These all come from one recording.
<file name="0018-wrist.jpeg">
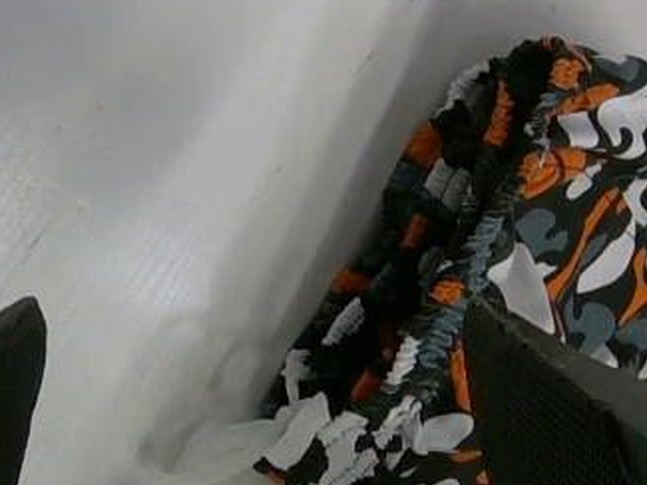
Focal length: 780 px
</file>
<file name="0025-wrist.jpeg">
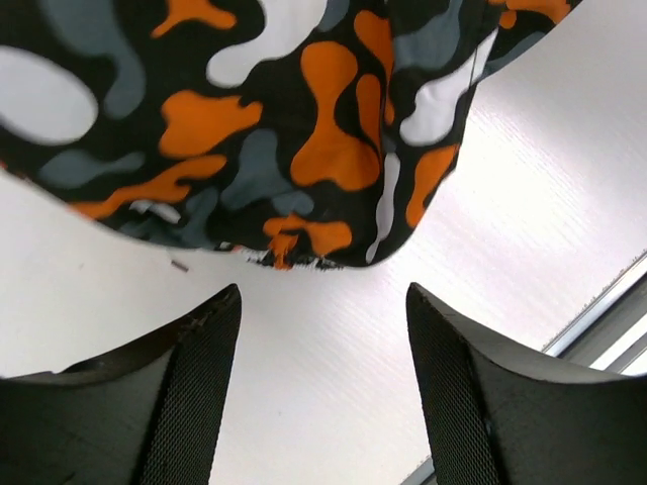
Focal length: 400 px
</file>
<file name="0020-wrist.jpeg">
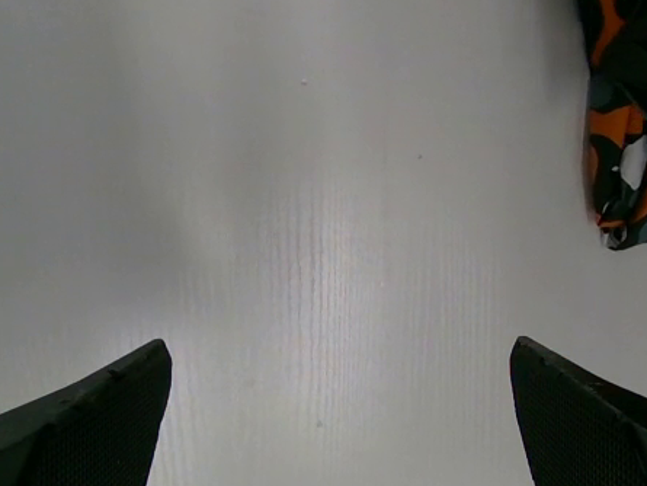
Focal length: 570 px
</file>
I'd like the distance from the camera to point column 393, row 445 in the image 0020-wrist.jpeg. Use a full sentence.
The camera sees point column 393, row 445 in the image 0020-wrist.jpeg at a depth of 11.6 inches.
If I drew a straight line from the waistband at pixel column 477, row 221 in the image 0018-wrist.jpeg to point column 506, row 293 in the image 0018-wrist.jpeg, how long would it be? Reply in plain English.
Straight-line distance, the waistband at pixel column 477, row 221 in the image 0018-wrist.jpeg to point column 506, row 293 in the image 0018-wrist.jpeg: 2.6 inches.
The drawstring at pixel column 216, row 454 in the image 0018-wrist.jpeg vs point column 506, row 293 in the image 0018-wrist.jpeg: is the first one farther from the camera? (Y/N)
N
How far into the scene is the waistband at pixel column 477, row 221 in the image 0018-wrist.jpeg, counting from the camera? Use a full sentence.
The distance from the camera to the waistband at pixel column 477, row 221 in the image 0018-wrist.jpeg is 9.5 inches.
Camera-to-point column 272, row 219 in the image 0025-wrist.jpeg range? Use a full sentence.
Relative to the camera, point column 272, row 219 in the image 0025-wrist.jpeg sits at a depth of 7.6 inches.
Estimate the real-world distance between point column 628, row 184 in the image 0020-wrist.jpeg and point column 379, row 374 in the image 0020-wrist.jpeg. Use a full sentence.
From point column 628, row 184 in the image 0020-wrist.jpeg to point column 379, row 374 in the image 0020-wrist.jpeg it is 6.8 inches.
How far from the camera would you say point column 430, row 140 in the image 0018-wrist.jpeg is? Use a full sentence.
From where the picture was taken, point column 430, row 140 in the image 0018-wrist.jpeg is about 10.7 inches away.
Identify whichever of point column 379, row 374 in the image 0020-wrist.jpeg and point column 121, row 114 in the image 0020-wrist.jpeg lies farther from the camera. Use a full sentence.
Between point column 379, row 374 in the image 0020-wrist.jpeg and point column 121, row 114 in the image 0020-wrist.jpeg, the one lying at greater depth is point column 379, row 374 in the image 0020-wrist.jpeg.
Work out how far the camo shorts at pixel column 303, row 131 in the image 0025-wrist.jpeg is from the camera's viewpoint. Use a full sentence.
From where the picture was taken, the camo shorts at pixel column 303, row 131 in the image 0025-wrist.jpeg is about 7.2 inches away.
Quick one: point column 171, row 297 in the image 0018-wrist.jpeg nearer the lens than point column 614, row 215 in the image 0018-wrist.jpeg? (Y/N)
Y
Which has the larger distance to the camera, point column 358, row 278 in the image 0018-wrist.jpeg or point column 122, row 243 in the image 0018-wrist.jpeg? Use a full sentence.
For point column 358, row 278 in the image 0018-wrist.jpeg versus point column 122, row 243 in the image 0018-wrist.jpeg, the deeper object is point column 358, row 278 in the image 0018-wrist.jpeg.
